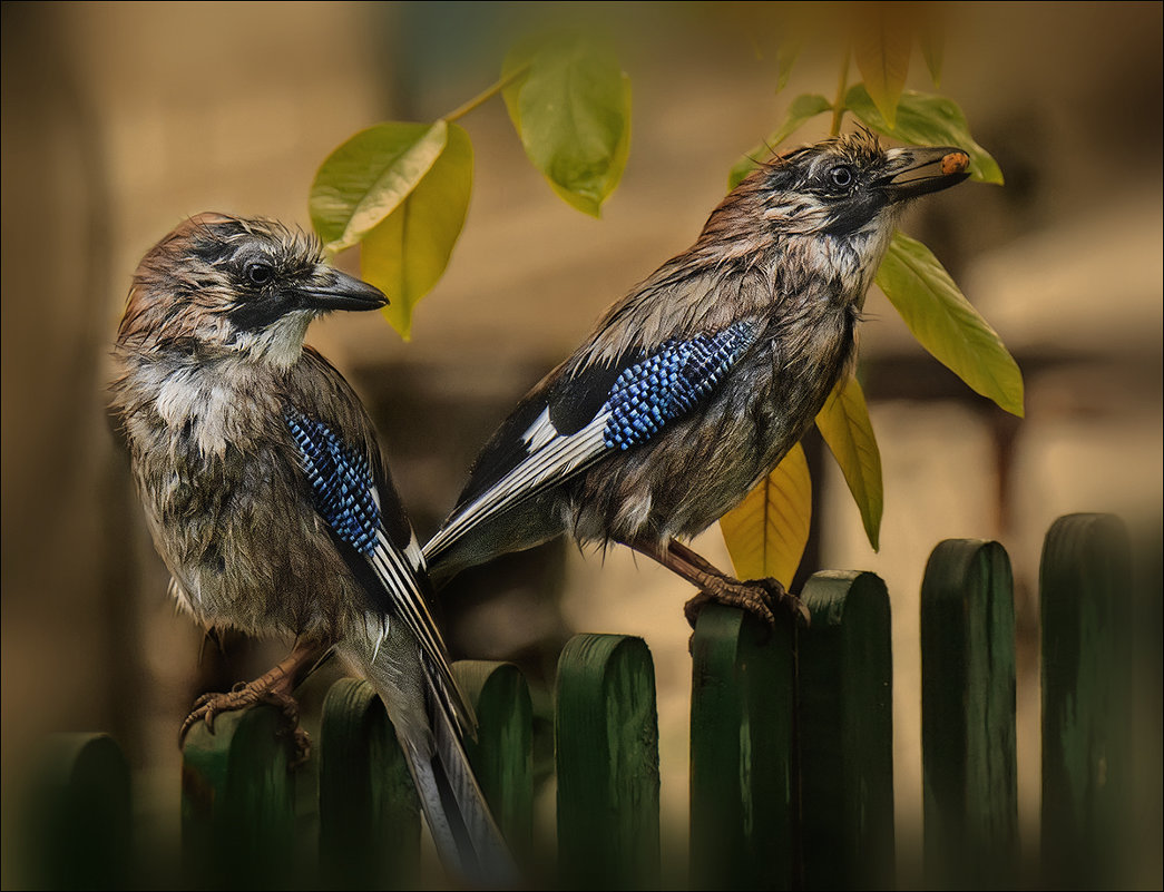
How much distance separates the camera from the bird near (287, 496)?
approx. 598mm
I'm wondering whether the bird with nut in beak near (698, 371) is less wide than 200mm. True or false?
true
